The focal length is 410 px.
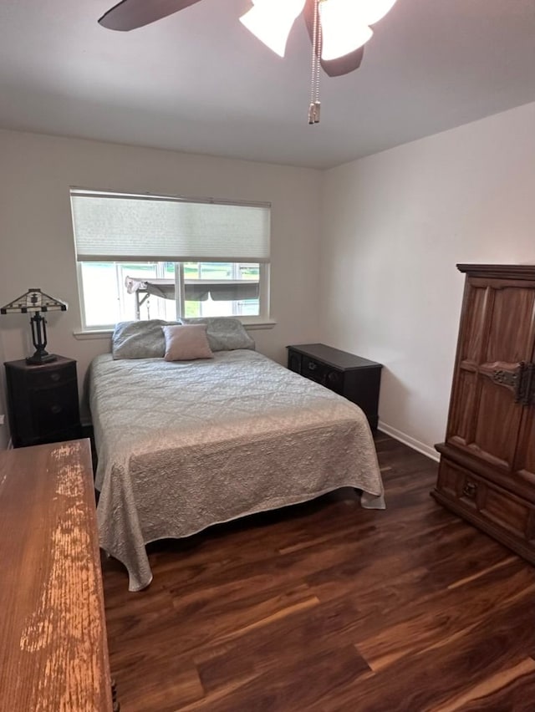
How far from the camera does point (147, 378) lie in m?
2.95

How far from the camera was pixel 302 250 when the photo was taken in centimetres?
434

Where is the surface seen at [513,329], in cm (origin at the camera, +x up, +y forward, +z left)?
(14, 209, -127)

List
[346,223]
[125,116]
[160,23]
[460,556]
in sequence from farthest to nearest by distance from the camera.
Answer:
[346,223], [125,116], [460,556], [160,23]

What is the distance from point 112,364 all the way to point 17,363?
67cm

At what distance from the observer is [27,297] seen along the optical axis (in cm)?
303

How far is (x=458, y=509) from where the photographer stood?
7.99ft

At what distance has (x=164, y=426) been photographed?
2.12 meters

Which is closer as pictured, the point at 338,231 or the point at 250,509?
the point at 250,509

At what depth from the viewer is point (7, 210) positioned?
315 centimetres

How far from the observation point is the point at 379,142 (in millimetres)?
3156

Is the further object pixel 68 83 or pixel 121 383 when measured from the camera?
pixel 121 383

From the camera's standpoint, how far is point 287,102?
2.35 m

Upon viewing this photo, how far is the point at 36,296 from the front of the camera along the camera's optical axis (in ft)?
10.1

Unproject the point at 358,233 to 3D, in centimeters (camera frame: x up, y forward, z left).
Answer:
(115, 382, -85)

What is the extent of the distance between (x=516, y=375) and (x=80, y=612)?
212 cm

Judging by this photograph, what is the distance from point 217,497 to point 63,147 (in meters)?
2.97

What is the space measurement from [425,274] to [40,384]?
2992mm

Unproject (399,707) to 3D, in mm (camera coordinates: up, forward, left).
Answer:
(-1203, 1387, -453)

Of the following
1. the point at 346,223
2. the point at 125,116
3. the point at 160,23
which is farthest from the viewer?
the point at 346,223

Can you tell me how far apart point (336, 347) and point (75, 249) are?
2637 mm

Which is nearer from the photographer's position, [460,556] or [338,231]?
[460,556]

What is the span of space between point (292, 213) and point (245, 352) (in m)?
1.57
